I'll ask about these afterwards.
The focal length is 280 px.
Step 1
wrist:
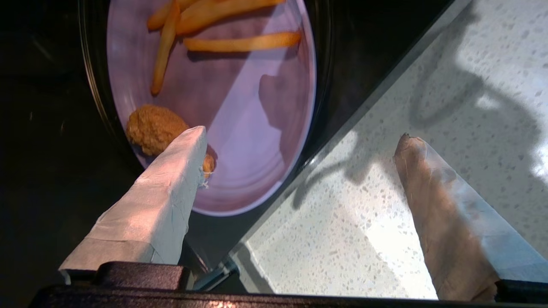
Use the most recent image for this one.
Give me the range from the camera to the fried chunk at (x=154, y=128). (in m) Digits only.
0.209

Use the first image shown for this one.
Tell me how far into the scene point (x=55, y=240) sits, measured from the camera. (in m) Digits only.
0.241

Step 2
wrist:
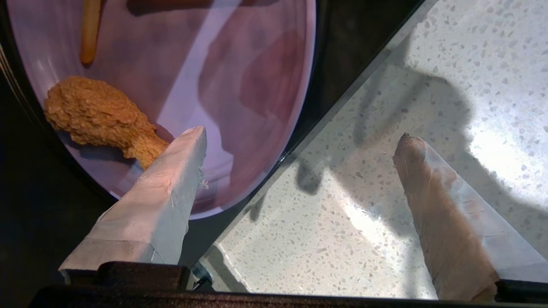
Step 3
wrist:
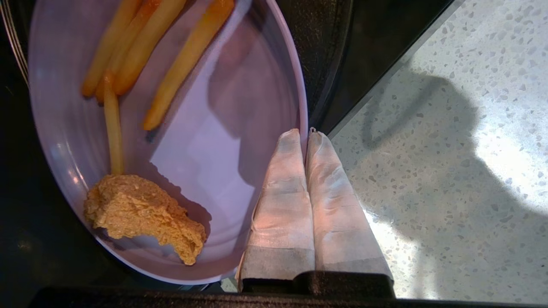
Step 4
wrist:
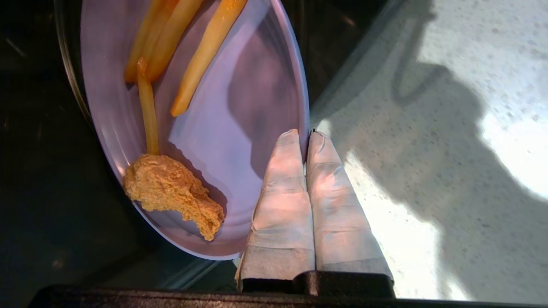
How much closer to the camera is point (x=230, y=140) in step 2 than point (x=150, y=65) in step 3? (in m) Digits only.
0.026

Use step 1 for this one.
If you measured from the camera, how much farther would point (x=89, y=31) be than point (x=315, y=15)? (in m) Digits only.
0.123

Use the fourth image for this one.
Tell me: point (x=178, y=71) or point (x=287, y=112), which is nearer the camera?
point (x=287, y=112)

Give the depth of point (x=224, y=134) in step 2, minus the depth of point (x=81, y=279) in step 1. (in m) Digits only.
0.096

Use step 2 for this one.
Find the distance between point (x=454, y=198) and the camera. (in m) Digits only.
0.085

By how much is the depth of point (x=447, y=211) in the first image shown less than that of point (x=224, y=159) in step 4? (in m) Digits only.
0.102

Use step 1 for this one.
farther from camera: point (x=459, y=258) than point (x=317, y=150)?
no

